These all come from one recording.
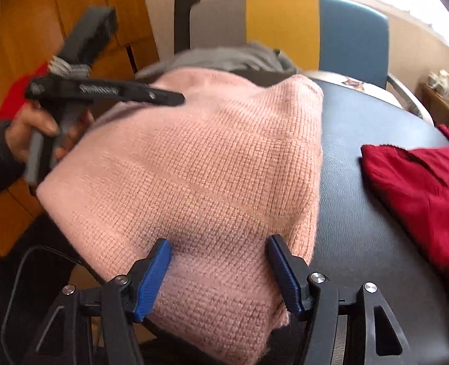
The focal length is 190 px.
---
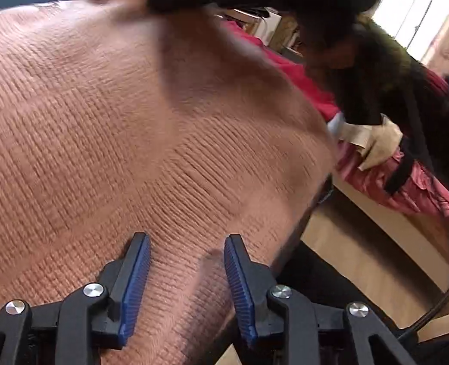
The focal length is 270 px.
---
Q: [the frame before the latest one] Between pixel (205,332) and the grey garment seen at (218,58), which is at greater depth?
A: The grey garment seen at (218,58) is the farther one.
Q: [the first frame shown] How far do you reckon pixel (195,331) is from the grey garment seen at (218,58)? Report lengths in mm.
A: It comes to 917 mm.
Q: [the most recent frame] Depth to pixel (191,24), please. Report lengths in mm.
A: Estimated at 174 mm.
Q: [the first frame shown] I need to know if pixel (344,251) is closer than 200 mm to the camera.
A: yes
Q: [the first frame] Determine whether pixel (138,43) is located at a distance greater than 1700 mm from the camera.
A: no
